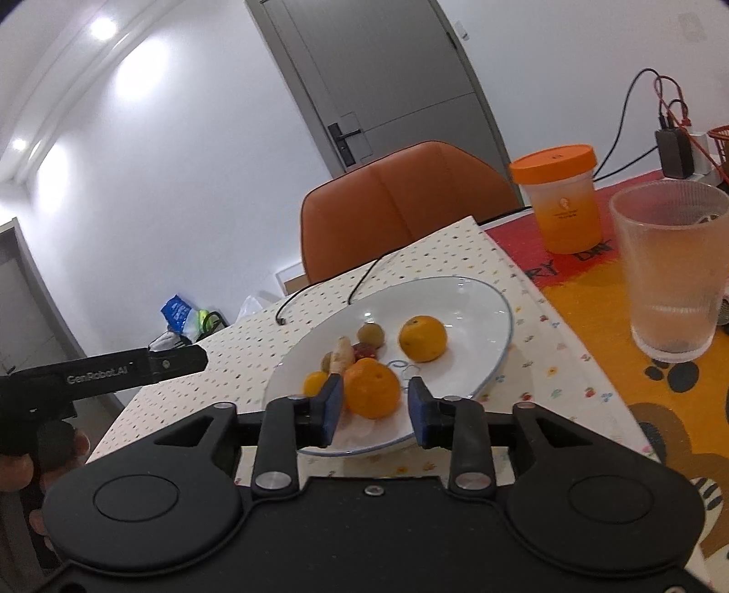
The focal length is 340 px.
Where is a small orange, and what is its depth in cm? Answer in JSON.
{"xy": [370, 383], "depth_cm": 22.6}
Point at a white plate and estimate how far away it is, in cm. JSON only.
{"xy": [474, 314], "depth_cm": 27.1}
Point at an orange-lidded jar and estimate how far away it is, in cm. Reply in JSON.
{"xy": [555, 178], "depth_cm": 28.7}
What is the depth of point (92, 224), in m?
1.740
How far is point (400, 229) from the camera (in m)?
0.725
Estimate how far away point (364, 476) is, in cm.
20.1
